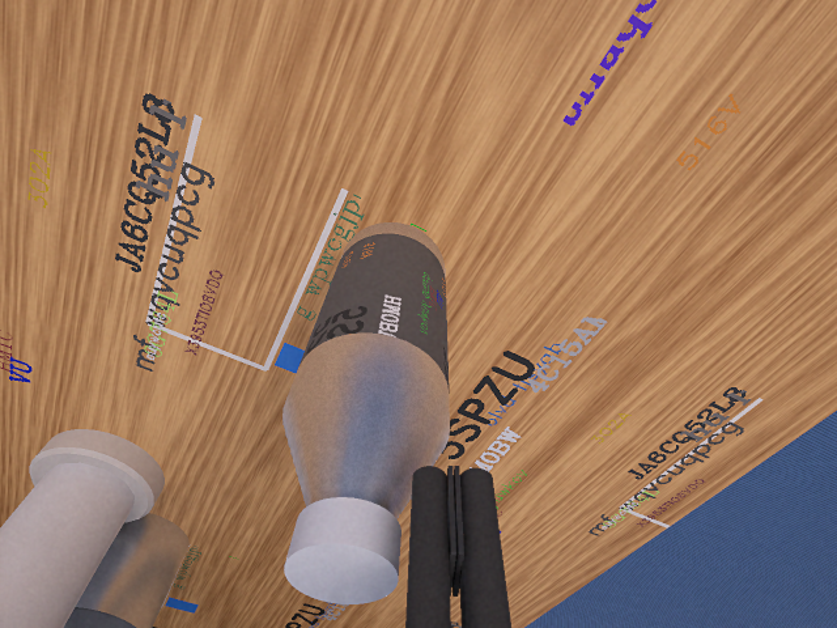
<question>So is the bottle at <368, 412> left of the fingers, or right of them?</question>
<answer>Left</answer>
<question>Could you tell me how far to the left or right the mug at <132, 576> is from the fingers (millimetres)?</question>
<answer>234 mm left</answer>
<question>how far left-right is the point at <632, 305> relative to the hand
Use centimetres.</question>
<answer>11.1 cm right</answer>
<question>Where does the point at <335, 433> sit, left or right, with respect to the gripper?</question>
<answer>Left</answer>
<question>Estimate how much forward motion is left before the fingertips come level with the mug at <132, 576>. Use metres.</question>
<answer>Roughly 0.104 m</answer>
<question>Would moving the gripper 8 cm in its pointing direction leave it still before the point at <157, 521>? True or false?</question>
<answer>True</answer>
